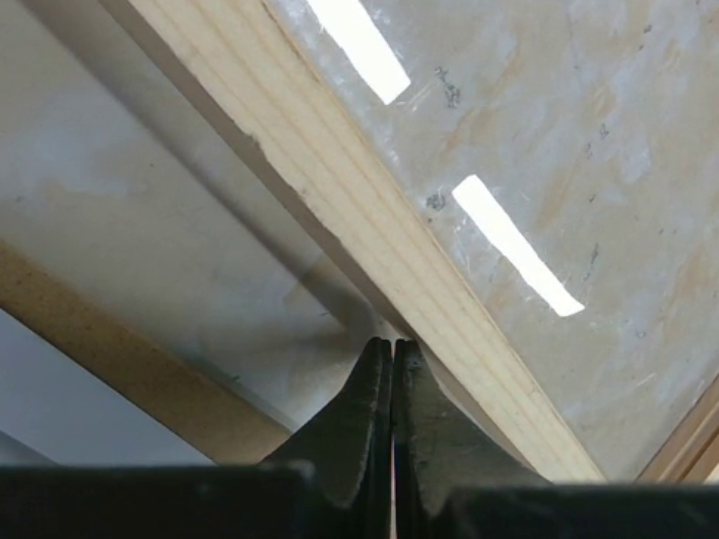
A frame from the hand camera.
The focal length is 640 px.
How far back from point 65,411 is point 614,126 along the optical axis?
Close to 5.9 cm.
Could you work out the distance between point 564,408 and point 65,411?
Roughly 15.9 cm.
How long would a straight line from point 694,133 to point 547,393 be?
It comes to 9.5 cm.
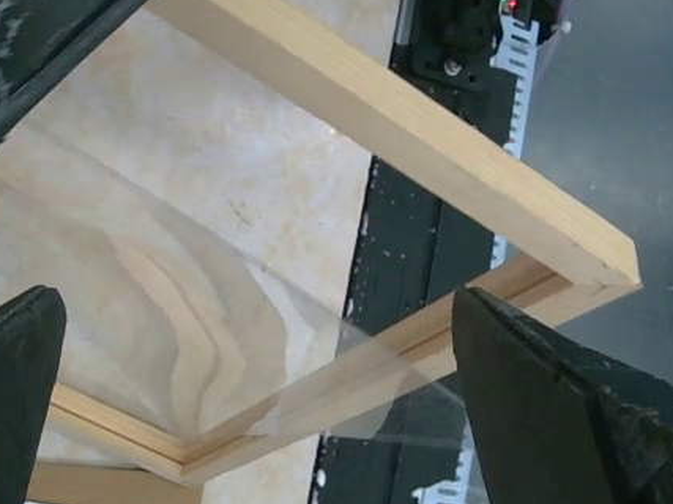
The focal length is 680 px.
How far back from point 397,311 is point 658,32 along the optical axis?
Close to 10.7 cm.
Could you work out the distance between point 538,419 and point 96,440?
Roughly 39.3 cm.
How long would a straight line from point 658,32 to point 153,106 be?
It comes to 47.0 cm.
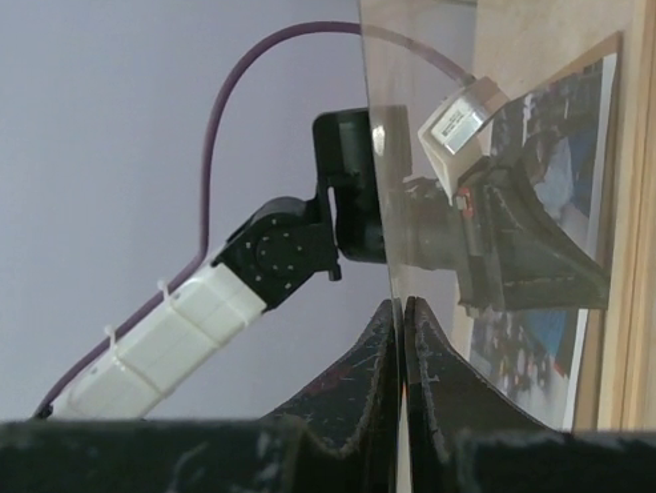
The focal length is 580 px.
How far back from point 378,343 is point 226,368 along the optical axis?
Close to 75.7 cm.
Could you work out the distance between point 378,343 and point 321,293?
Roughly 76.2 cm.
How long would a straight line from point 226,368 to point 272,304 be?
It comes to 45.9 cm.
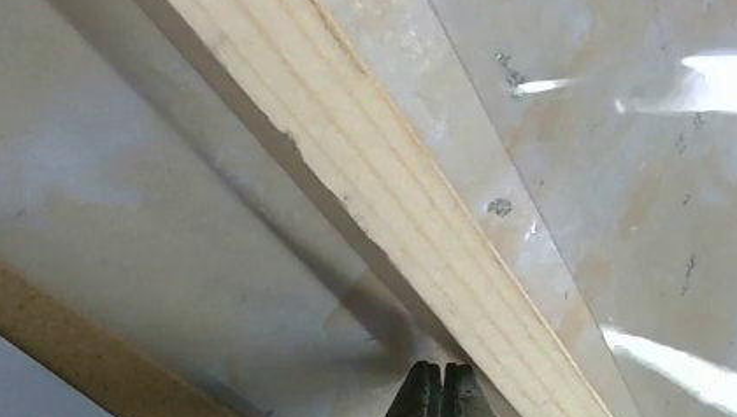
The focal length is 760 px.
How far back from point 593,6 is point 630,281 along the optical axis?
Close to 2.9 cm.
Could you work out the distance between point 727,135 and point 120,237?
Roughly 14.1 cm.
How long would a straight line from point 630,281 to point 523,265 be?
It comes to 3.6 cm.
